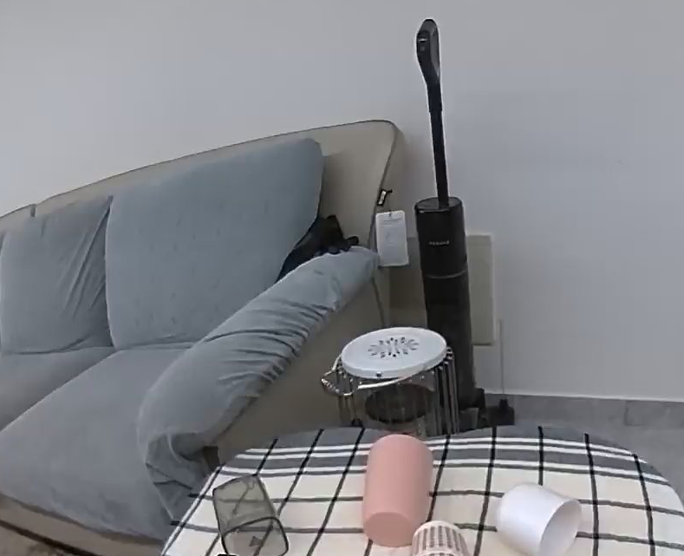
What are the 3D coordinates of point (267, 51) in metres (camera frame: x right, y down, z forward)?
(-0.250, -0.676, 1.487)

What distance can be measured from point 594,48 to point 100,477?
1.44 metres

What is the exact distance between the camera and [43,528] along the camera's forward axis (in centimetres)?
107.7

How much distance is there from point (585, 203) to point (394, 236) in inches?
19.69

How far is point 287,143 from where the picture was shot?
4.425 feet

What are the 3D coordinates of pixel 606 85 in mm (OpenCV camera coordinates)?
(616, -520, 1172)

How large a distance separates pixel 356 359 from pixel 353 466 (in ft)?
0.81

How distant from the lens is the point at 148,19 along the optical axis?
1.61 m

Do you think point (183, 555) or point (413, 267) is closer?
point (183, 555)

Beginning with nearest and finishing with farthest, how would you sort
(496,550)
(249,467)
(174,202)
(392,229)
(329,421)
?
(496,550) → (249,467) → (329,421) → (392,229) → (174,202)

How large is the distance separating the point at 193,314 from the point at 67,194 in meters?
1.01

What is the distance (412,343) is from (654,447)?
88.7 cm

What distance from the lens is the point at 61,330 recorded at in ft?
5.46

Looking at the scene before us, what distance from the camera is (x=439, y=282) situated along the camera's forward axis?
1.22 meters

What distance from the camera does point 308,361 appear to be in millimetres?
930

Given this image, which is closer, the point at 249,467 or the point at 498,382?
the point at 249,467

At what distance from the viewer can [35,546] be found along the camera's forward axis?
127.9 centimetres

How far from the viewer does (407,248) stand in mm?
1375

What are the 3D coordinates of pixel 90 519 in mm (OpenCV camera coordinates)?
(-522, 423, 896)

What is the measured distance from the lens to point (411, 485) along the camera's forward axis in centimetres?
50.1

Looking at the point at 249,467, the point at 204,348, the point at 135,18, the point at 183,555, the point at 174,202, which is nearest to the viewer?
the point at 183,555

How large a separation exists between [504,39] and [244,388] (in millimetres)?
1057

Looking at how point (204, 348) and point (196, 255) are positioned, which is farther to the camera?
point (196, 255)
